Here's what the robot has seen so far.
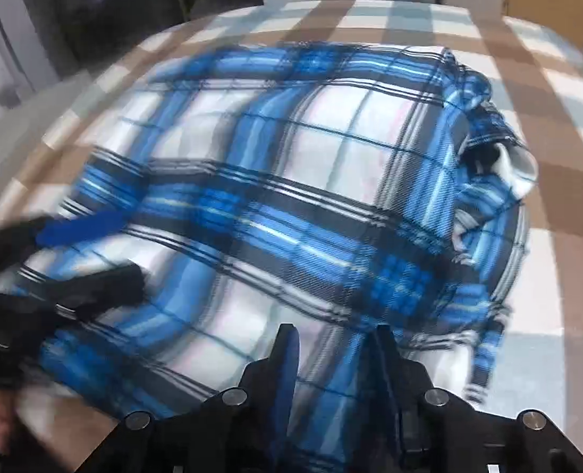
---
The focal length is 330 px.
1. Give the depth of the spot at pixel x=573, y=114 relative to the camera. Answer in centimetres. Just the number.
20.1
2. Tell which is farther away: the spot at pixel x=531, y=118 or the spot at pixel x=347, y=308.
spot at pixel x=531, y=118
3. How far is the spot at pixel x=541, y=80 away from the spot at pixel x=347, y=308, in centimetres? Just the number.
31.2
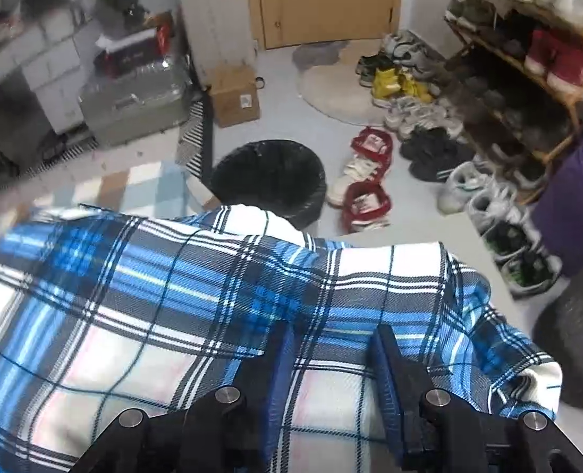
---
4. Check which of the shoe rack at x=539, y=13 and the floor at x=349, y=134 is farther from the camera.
floor
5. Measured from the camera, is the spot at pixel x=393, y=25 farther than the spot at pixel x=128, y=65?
yes
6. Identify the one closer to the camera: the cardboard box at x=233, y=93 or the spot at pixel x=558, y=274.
spot at pixel x=558, y=274
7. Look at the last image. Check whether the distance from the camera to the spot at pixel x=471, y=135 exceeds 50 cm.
yes
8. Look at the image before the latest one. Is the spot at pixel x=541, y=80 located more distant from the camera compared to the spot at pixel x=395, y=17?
no
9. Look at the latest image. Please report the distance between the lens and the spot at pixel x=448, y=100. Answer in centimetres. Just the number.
112.7
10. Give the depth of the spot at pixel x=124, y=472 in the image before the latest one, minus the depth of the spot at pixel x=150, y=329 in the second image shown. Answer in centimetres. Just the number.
-6.9
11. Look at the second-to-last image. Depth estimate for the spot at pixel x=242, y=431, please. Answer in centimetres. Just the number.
7.1
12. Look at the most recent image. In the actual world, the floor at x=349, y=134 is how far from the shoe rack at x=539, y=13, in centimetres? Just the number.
76.4
